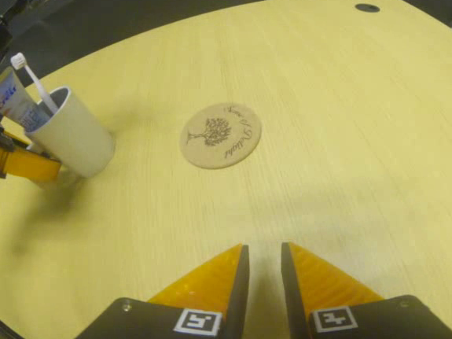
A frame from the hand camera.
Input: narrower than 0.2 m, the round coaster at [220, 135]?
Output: yes
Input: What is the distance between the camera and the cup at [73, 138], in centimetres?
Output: about 22.3 cm
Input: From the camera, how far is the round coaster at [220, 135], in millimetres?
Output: about 274 mm
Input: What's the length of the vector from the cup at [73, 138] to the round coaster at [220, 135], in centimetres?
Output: about 16.5 cm
